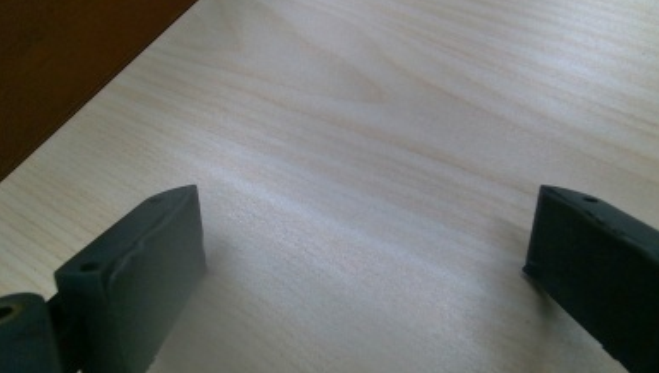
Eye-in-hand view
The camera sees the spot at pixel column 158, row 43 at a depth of 0.140 metres.
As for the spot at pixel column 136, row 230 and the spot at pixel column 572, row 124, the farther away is the spot at pixel column 572, row 124.
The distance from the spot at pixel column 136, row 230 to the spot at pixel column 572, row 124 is 0.129 metres.
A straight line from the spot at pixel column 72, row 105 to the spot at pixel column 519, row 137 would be 0.147 metres long.
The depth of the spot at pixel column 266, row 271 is 0.101 metres.
